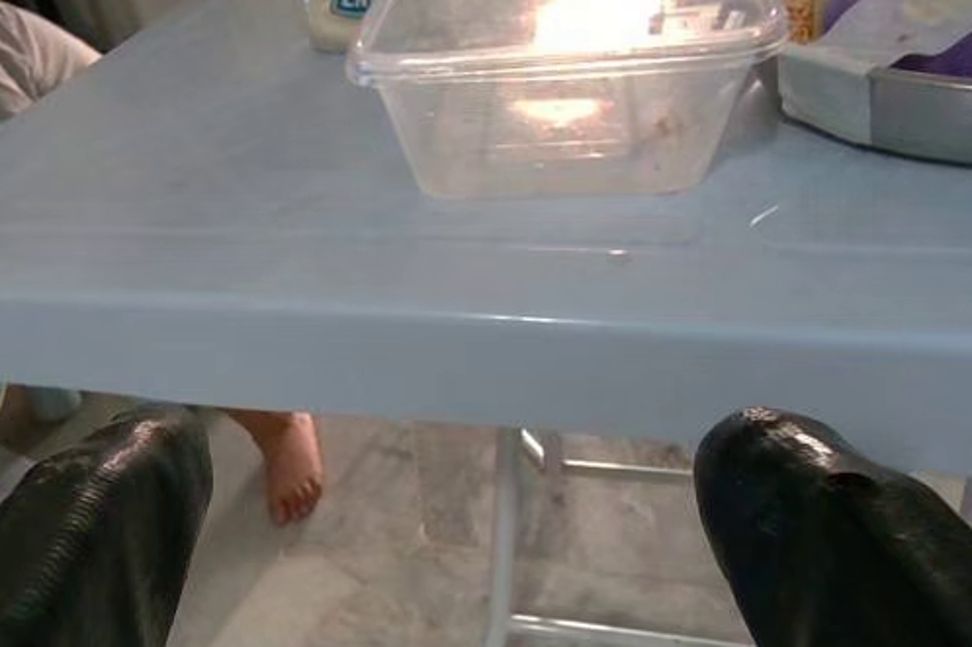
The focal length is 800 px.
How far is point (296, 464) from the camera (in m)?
1.125
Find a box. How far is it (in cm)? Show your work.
Position in the image: (538, 65)
Endpoints: (349, 67), (751, 67)
Size in pixels = 751 - 349 = 402 px
Real size ~ 11.2 cm
Distance = focal length * real size / size in pixels = 800 * 11.2 / 402 = 22.3 cm
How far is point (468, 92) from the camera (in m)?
0.227
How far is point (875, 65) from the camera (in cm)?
22.9
